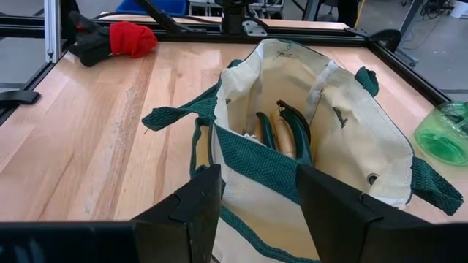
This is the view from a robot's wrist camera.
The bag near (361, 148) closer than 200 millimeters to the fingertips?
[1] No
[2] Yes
[2]

